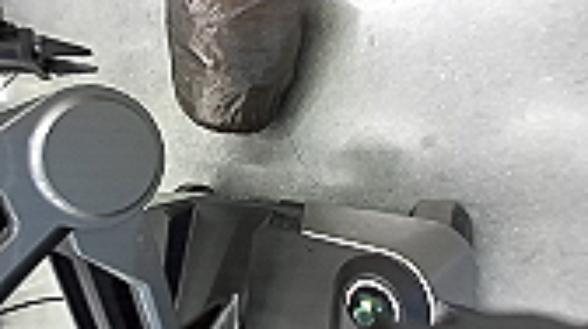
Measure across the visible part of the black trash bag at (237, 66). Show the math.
Physical size ≈ 23.0 cm
Endpoints: (173, 66), (292, 66)
Apparent size = 292 - 173 = 119 px
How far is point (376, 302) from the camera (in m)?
0.297
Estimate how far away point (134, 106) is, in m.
0.298
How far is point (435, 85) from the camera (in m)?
0.534
